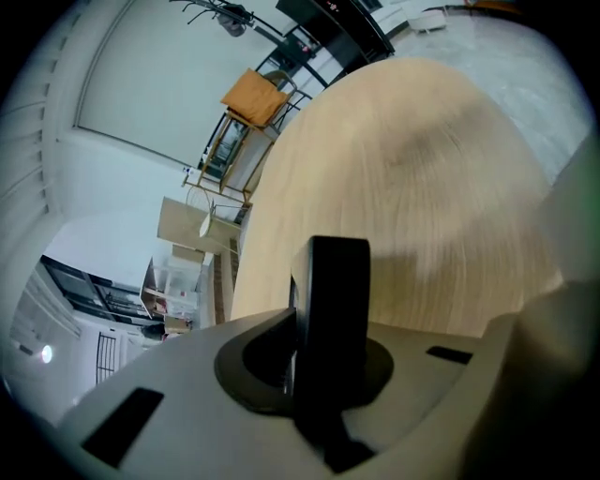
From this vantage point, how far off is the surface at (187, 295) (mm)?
Roughly 1621 millimetres.
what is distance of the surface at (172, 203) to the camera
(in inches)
Roughly 49.8 inches.
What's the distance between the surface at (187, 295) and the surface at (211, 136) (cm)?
Roughly 205.0 centimetres.
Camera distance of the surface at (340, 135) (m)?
Roughly 0.204 metres.
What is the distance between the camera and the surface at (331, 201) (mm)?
Roughly 186 millimetres.
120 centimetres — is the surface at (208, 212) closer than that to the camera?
No.
